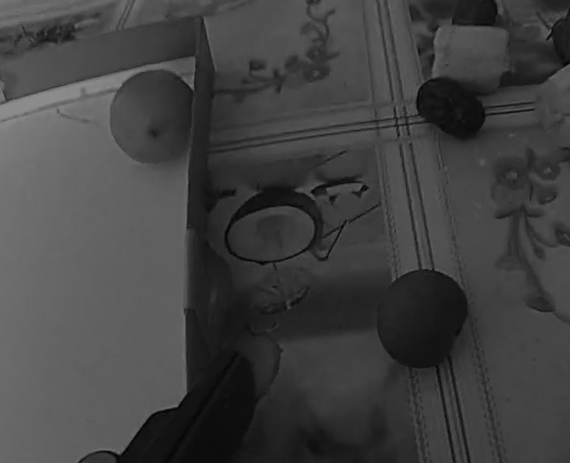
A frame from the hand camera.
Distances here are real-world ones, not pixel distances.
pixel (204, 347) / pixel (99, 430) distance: 0.05 m.
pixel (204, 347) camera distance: 0.15 m.
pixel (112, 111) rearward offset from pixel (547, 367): 0.06 m.
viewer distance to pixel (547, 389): 0.13 m.
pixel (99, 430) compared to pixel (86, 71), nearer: Pixel (99, 430).
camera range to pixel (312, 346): 0.16 m.
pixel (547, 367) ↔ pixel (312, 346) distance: 0.07 m.
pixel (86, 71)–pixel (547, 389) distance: 0.23 m.
